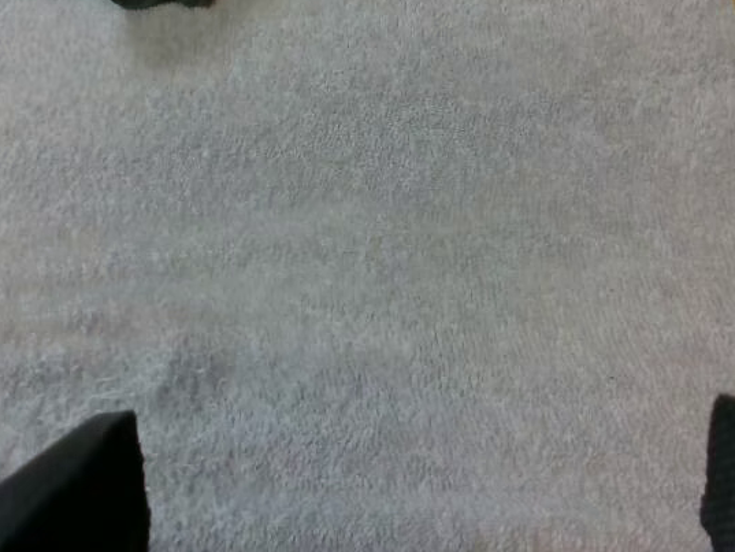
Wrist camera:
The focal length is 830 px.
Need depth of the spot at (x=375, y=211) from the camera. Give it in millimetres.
It's 337 millimetres away.
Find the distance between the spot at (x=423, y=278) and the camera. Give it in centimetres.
Approximately 31.8 centimetres.
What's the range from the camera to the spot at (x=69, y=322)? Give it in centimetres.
It's 31.3 centimetres away.
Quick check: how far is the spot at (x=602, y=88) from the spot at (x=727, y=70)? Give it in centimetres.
Around 5.2 centimetres.
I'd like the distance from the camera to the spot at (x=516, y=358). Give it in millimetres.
The camera is 303 millimetres from the spot at (x=516, y=358).
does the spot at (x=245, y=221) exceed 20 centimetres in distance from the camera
yes
